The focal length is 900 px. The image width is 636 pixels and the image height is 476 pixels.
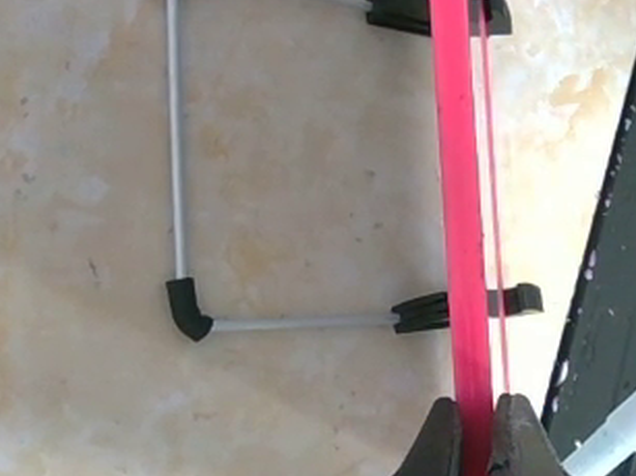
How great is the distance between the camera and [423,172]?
17.16 inches

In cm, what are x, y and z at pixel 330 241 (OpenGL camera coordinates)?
(0.7, -0.2, -40.5)

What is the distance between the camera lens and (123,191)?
36.6cm

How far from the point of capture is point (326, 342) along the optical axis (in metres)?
0.40

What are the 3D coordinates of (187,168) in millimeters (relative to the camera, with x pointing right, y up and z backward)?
(-50, 27, -380)

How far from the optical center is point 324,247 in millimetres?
403

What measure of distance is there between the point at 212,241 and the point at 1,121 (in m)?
0.09

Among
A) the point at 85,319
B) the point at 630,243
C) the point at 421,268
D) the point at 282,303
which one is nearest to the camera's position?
the point at 85,319

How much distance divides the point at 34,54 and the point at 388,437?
0.694 ft

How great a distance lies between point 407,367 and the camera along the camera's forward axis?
16.31 inches

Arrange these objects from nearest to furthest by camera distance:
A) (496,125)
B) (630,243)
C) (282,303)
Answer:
(282,303) < (496,125) < (630,243)

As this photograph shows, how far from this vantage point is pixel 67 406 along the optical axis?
34.3 centimetres

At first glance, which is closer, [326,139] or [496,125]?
[326,139]

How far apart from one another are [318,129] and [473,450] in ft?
0.99

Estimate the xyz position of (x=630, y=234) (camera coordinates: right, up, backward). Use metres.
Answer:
(0.181, 0.002, -0.498)

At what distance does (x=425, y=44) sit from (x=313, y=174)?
9.8 cm

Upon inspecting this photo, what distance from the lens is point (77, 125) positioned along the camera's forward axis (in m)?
0.36

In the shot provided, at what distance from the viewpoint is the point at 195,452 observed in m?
0.36

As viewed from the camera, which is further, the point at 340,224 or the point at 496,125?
the point at 496,125

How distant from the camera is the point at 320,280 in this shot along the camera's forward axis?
0.40 metres

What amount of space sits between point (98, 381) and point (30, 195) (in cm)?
7.2

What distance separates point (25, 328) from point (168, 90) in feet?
0.36

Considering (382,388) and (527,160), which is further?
(527,160)
